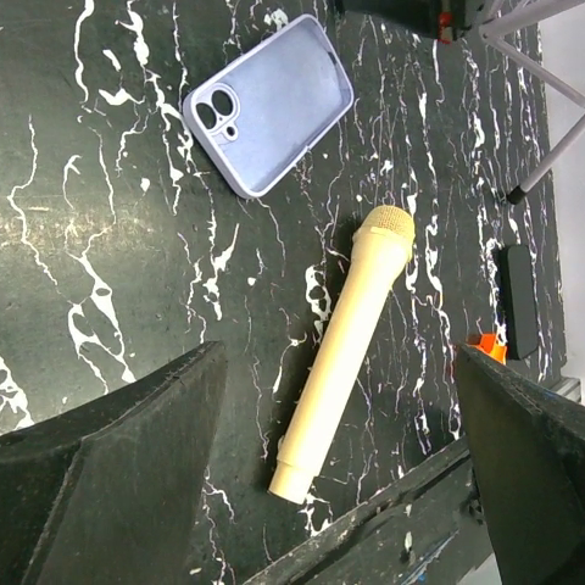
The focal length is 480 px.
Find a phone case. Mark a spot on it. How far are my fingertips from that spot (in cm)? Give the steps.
Where the fingertips would meet: pixel (339, 354), depth ~ 14.9 cm
Phone case: pixel (269, 106), depth ~ 33.8 cm
Forward = object depth - fingertip depth = 33.8 - 14.9 = 18.9 cm
Right of the fingertips ~ -5.2 cm
Down from the fingertips ~ -15.3 cm
Total distance = sqrt(forward**2 + right**2 + down**2) = sqrt(18.9**2 + (-5.2)**2 + (-15.3)**2) = 24.9 cm
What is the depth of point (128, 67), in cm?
26.4
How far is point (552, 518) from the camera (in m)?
0.080
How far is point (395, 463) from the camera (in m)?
0.435
